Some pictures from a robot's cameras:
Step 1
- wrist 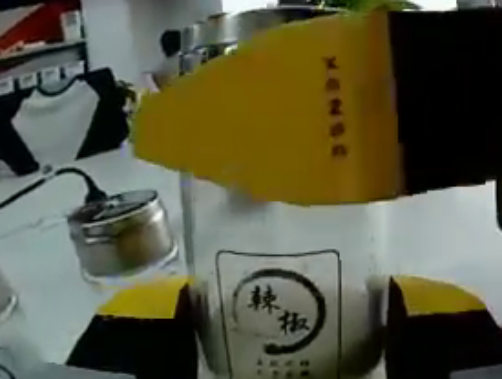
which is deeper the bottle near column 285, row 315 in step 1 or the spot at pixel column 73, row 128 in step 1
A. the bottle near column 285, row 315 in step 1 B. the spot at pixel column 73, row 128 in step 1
B
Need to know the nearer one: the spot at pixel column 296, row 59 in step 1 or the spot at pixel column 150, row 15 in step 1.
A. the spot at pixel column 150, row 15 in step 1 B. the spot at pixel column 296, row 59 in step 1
B
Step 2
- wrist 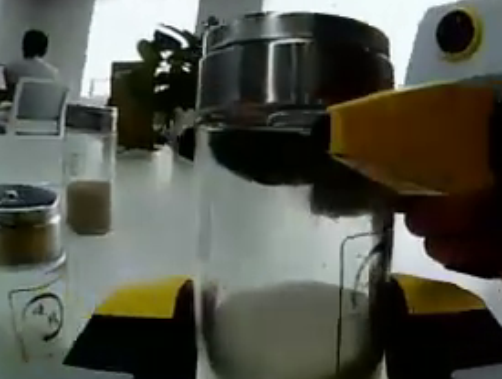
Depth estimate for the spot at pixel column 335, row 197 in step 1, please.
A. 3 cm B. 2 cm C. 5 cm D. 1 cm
C
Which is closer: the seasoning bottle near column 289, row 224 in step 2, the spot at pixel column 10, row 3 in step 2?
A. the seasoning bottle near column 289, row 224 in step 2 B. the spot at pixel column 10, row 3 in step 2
A
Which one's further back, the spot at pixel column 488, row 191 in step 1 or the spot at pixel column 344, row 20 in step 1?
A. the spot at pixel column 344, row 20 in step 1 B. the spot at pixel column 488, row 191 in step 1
B
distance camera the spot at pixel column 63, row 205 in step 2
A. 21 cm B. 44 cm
B
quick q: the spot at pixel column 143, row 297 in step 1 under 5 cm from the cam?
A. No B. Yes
A
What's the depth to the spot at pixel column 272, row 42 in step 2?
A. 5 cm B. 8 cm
B
